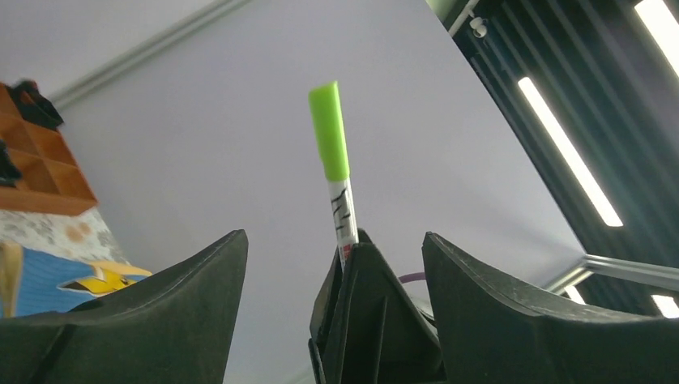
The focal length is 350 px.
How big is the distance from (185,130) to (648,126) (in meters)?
2.322

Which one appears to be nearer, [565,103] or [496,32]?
[565,103]

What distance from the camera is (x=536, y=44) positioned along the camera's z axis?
7.149ft

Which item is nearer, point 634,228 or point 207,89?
point 207,89

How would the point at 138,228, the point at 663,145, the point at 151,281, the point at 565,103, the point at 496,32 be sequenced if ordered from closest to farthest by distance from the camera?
the point at 151,281
the point at 138,228
the point at 663,145
the point at 565,103
the point at 496,32

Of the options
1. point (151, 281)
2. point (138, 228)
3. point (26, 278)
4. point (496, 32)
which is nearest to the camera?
point (151, 281)

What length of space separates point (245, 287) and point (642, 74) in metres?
2.195

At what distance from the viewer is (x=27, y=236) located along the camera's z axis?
55.9cm

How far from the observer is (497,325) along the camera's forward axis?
7.8 cm

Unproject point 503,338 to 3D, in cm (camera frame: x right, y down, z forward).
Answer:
(3.6, 3.2, 7.6)

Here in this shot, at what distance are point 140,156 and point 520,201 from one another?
95.1 centimetres

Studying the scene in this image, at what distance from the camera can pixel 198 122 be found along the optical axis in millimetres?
864

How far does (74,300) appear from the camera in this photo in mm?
541

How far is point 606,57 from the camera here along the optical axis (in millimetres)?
1886

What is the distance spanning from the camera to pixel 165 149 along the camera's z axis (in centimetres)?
85.6

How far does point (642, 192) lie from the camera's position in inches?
83.38

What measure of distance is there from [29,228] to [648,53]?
2.554 m

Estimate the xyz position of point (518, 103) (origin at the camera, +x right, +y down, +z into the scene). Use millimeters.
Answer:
(1339, -665, 2590)

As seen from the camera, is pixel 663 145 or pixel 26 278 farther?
pixel 663 145

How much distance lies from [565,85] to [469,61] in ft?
2.519

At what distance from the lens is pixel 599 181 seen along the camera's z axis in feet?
7.393

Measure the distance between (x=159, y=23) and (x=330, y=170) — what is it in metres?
0.883

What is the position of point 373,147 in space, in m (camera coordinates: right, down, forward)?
(0.084, -0.110, 0.872)
